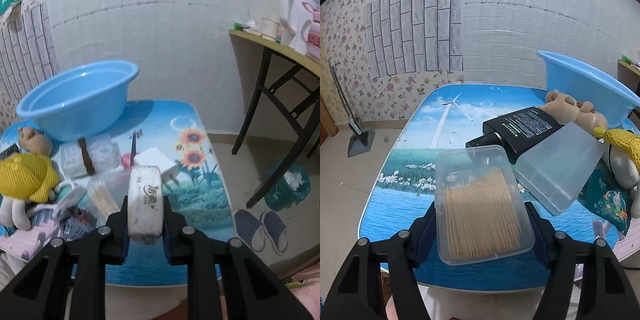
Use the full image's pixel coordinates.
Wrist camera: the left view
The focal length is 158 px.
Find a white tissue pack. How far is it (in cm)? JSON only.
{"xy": [145, 201], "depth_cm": 9.7}
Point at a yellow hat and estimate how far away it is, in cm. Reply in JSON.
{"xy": [22, 181], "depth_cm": 15.5}
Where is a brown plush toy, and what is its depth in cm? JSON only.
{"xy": [33, 140], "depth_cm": 22.3}
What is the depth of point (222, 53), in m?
0.570
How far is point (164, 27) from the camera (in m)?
0.524
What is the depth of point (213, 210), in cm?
17.1
